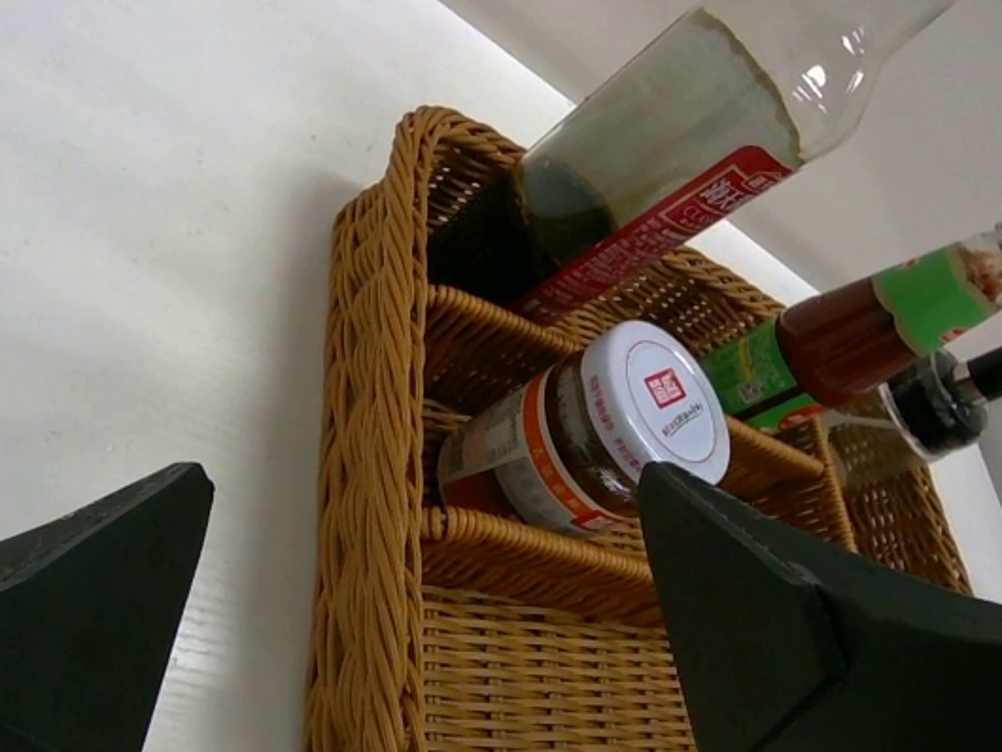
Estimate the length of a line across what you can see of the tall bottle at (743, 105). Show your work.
Real size ≈ 6.2 cm
Edge pixels: (675, 22), (795, 169)
Apparent size = √((795 − 675)² + (169 − 22)²) = 190 px
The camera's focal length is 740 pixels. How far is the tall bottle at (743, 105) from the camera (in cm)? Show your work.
Depth = focal length × real size / apparent size = 740 × 6.2 / 190 = 24.1 cm
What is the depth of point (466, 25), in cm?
48.5
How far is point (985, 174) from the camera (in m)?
0.580
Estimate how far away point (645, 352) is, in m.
0.246
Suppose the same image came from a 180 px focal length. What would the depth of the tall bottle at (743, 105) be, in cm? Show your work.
Depth = focal length × real size / apparent size = 180 × 6.2 / 190 = 5.9 cm
